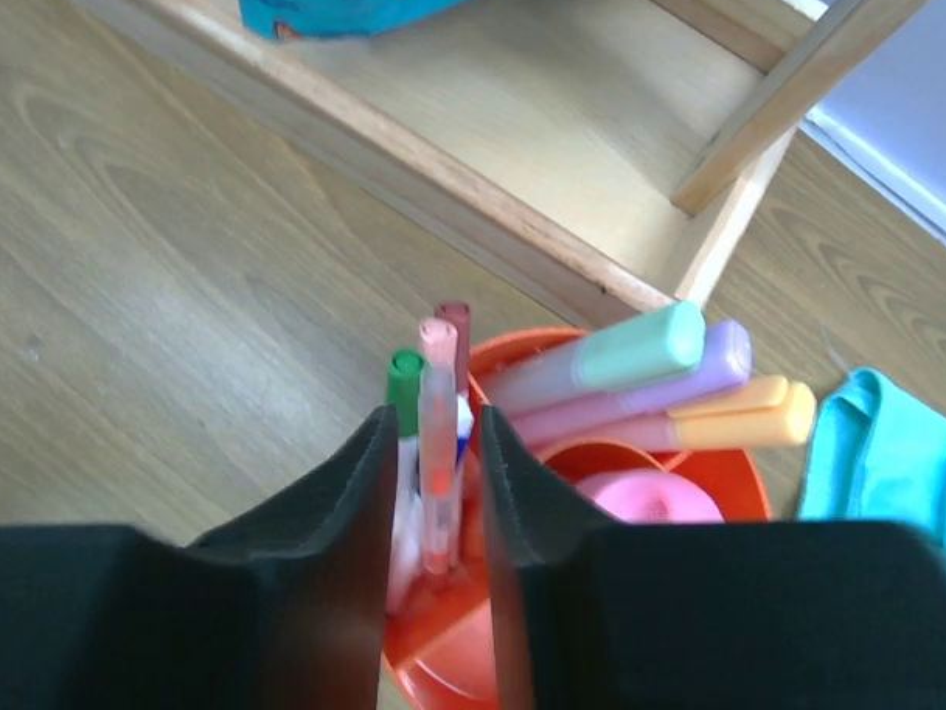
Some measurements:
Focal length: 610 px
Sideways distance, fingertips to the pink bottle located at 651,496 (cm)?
Right 5.4 centimetres
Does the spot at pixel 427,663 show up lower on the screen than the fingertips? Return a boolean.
True
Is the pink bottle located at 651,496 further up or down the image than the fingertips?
Down
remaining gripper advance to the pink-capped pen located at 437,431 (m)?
0.019 metres
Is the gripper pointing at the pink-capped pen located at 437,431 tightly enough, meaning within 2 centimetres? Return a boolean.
False
